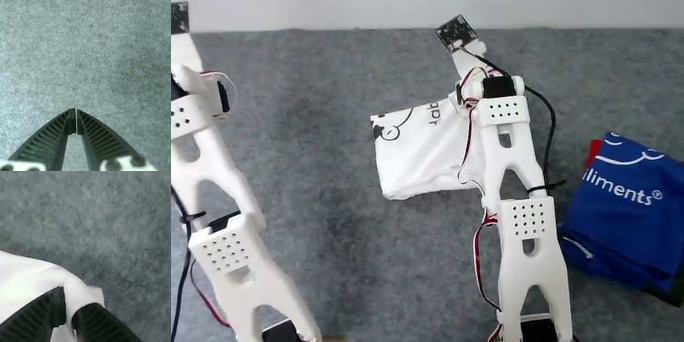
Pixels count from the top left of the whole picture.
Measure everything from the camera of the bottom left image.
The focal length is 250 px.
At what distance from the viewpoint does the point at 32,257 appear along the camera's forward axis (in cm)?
15.8

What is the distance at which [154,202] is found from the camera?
181 mm

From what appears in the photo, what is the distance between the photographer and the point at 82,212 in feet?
0.551

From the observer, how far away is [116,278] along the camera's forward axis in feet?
0.557

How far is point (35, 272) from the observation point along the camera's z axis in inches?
5.55

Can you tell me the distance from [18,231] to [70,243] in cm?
3.4

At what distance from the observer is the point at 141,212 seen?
178 millimetres

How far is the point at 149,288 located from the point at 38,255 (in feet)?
0.261

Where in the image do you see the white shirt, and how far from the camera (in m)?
(13, 287), 0.139 m

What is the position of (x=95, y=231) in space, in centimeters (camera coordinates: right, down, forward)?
(0.7, -1.7, 16.9)

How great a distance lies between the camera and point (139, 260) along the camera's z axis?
0.174 meters

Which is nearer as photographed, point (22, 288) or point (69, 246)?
point (22, 288)

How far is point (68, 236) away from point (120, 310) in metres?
0.061

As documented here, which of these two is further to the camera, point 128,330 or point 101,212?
point 101,212

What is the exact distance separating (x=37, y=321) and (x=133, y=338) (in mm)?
40

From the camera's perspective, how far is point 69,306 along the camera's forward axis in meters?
0.121

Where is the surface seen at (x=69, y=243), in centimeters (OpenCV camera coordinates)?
(-1.1, -0.9, 16.4)

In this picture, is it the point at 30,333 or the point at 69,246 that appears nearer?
the point at 30,333
